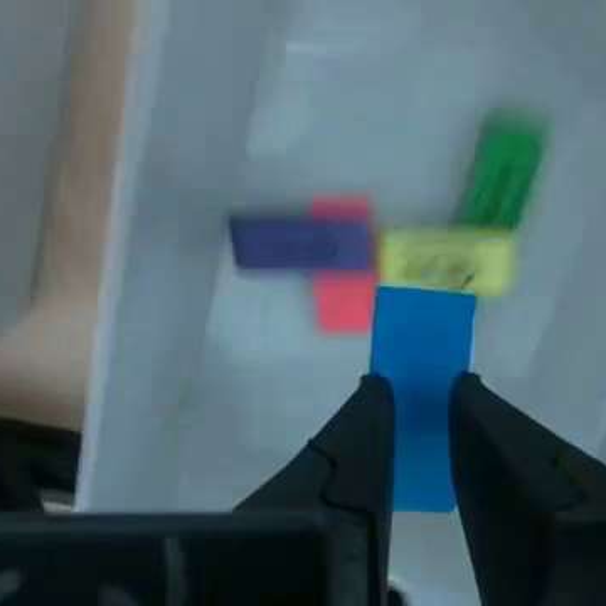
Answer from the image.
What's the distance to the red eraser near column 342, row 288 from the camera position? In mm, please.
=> 201 millimetres
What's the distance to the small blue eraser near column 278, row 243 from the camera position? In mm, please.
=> 192 millimetres
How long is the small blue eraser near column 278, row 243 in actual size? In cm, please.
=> 5 centimetres
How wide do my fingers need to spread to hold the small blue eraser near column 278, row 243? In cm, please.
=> 2 centimetres
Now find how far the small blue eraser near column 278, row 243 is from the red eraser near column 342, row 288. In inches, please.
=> 1 inch
